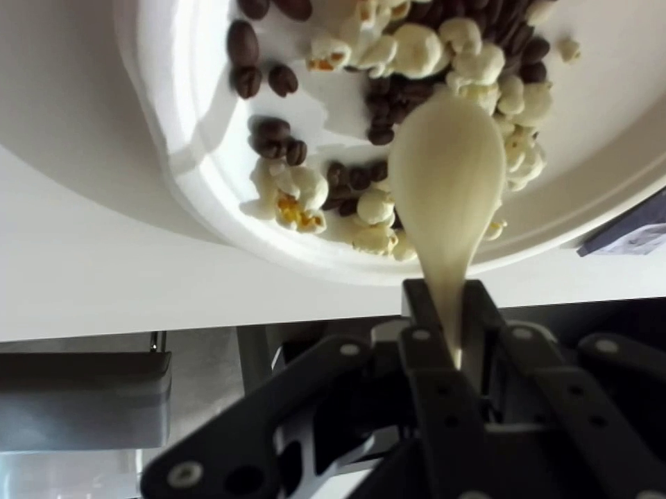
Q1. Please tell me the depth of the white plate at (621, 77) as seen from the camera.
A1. Approximately 17.6 centimeters.

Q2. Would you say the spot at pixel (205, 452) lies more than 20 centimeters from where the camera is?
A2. No.

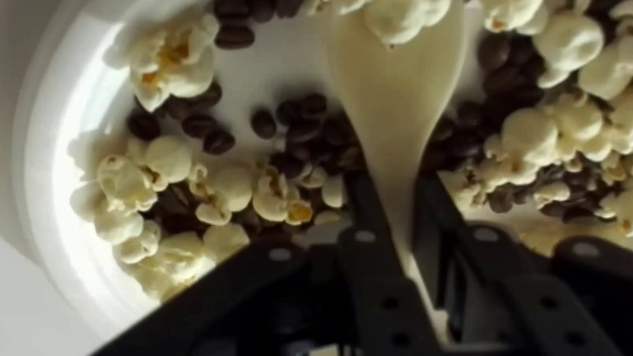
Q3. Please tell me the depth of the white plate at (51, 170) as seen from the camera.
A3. Approximately 16.6 centimeters.

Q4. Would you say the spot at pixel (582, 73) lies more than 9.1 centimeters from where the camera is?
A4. Yes.

